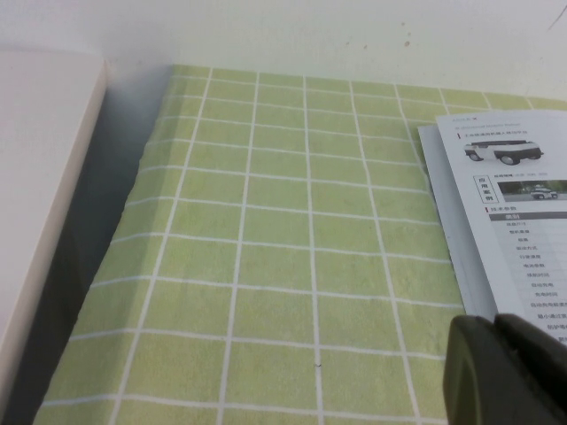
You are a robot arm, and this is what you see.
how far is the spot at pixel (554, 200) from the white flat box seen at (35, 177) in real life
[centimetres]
37 cm.
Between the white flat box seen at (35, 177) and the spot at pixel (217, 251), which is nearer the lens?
The spot at pixel (217, 251).
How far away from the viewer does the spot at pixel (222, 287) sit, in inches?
12 in.
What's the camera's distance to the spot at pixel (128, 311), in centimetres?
28 cm.
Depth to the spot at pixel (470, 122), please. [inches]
18 in.
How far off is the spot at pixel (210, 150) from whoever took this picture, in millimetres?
422 mm.
